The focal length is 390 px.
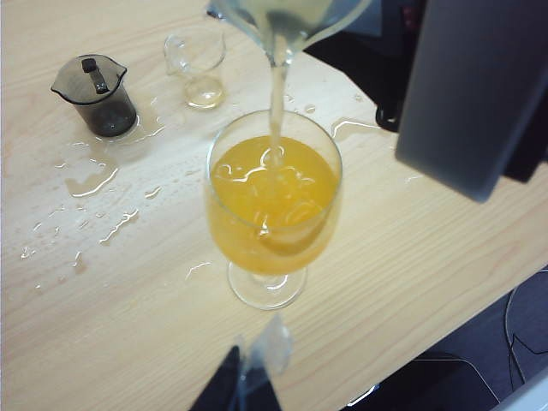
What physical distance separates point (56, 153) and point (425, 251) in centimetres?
38.1

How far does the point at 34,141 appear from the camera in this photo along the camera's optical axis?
403 millimetres

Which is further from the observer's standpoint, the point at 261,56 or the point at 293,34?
the point at 261,56

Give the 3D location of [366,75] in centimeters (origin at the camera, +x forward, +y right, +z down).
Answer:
(15.5, 3.4, -5.2)

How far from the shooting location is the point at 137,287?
350 mm

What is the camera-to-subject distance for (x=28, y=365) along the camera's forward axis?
32.1 centimetres

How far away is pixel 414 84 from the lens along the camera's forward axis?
7.7 centimetres

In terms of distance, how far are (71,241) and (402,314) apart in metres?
0.312

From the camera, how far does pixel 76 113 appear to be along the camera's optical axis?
0.418m

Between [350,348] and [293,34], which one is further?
[350,348]

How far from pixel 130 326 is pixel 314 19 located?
30.2 cm

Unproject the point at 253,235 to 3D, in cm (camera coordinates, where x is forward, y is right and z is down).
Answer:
(18.0, -1.3, 1.3)

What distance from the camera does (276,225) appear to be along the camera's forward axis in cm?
19.1

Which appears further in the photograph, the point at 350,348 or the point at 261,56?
the point at 261,56

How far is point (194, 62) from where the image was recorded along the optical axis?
45.4 cm

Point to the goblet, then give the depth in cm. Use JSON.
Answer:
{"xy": [271, 206], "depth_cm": 19.5}

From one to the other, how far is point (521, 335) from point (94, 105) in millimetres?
1096

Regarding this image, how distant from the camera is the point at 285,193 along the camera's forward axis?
19.8 centimetres
